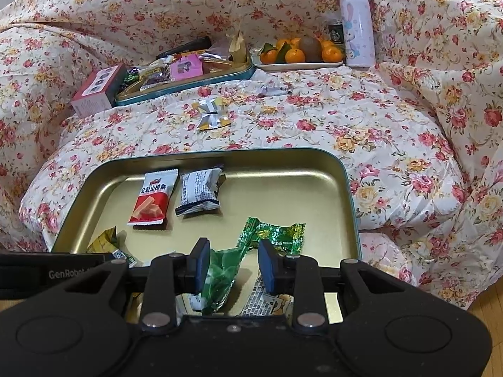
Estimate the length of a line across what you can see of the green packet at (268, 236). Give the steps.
Real size ≈ 5.8 cm
Edges: (241, 233), (303, 240)
Apparent size = √((303 − 241)² + (240 − 233)²) = 62 px
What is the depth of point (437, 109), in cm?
28.4
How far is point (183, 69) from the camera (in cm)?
50.3
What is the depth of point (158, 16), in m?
0.522
